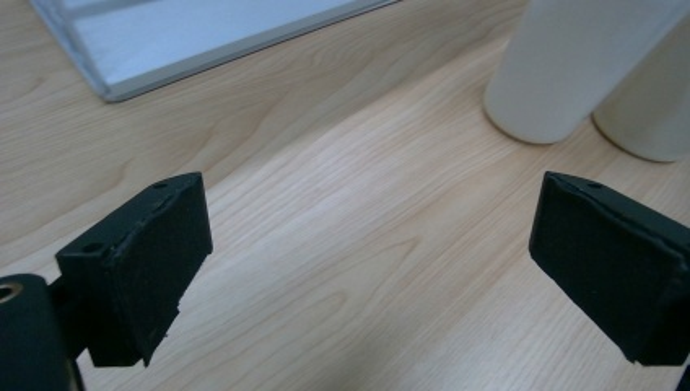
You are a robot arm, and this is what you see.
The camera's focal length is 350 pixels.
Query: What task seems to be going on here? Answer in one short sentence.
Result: An open gripper is hovering over a tabletop, perhaps getting ready to pick something up.
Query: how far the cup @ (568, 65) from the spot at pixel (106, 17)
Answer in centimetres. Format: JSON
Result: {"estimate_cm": 30.8}
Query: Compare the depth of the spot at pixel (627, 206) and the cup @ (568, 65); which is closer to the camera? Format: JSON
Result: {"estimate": "spot at pixel (627, 206)"}
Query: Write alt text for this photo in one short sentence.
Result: Two black gripper fingers above a light wood-grain surface, with two pale cup-like containers and part of a pale, flat-based item with a raised edge at the top.
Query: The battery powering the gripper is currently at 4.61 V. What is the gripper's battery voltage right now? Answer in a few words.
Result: 4.61 V
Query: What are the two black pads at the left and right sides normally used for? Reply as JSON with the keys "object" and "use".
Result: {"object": "black pads", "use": "gripping and holding things"}
